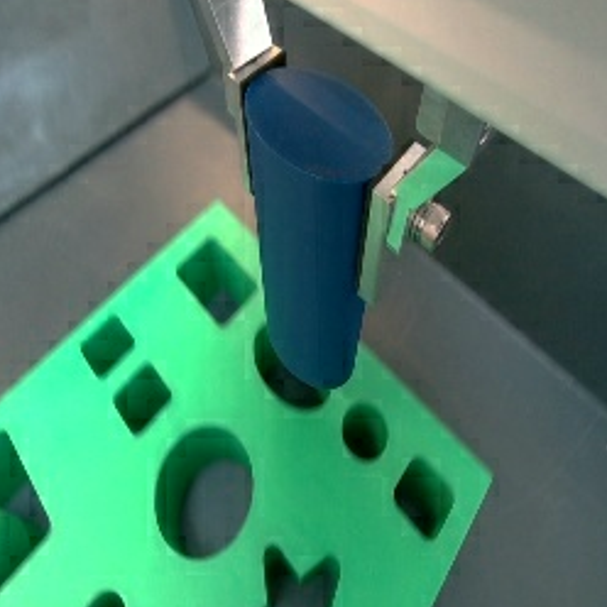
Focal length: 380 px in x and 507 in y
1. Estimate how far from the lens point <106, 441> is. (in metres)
0.213 metres
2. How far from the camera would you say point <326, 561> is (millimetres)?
200 millimetres
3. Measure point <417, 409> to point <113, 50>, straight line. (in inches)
15.8 inches
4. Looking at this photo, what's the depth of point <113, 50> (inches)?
15.5 inches
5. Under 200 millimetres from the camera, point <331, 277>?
yes
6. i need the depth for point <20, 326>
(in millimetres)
299 millimetres
